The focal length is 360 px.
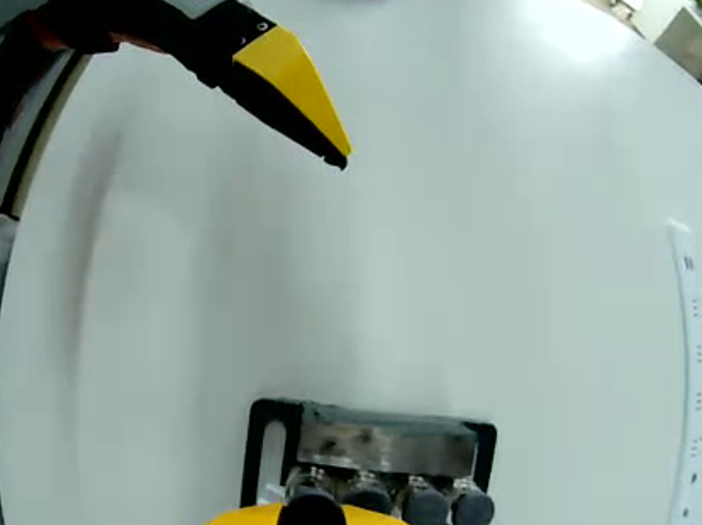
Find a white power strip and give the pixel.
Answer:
[694,397]

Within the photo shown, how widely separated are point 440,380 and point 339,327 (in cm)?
6.3

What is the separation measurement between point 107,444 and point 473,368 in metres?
0.224

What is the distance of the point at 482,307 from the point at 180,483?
20.4 cm

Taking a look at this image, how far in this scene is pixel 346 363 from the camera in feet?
0.614

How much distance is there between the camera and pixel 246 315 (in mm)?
191

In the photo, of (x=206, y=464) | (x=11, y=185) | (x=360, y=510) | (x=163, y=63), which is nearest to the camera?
(x=360, y=510)

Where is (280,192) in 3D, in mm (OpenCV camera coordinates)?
(-42, -44, 217)

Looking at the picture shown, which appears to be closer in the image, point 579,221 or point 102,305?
point 102,305

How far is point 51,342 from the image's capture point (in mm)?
174

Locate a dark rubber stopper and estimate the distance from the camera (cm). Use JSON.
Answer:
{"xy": [314, 519], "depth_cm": 10.0}

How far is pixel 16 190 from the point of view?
3.066 feet

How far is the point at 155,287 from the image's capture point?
0.192m

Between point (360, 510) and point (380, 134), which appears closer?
point (360, 510)

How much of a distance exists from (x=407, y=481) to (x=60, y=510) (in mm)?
229

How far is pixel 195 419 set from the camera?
0.170 m

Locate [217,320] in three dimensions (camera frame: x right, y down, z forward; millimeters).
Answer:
(-74, 31, 189)

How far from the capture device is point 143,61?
0.853 feet

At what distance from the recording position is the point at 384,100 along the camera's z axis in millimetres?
250
